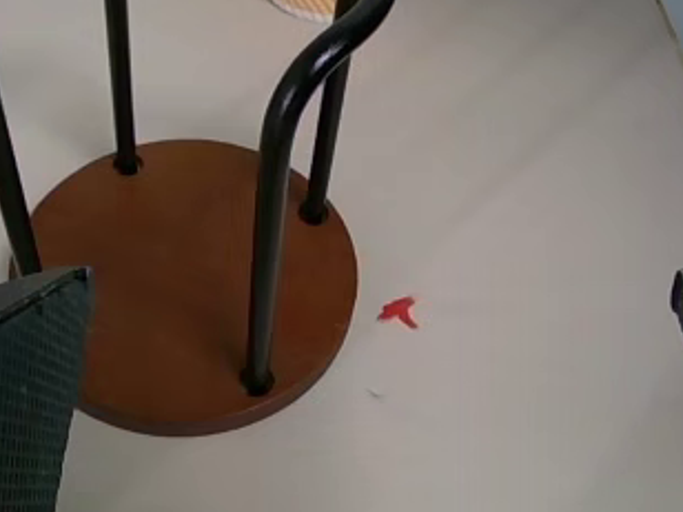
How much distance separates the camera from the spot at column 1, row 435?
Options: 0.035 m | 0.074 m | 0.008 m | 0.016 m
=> 0.074 m
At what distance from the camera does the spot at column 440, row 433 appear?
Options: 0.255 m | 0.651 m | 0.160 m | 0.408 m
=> 0.255 m
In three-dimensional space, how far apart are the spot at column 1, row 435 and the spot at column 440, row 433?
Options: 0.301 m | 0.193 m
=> 0.193 m
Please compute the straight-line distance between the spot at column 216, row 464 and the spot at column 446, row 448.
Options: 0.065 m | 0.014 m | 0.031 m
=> 0.065 m
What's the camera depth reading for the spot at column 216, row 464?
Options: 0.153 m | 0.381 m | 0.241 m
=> 0.241 m
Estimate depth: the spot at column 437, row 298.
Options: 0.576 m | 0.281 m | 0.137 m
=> 0.281 m
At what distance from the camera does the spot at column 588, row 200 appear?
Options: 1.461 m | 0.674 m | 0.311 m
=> 0.311 m
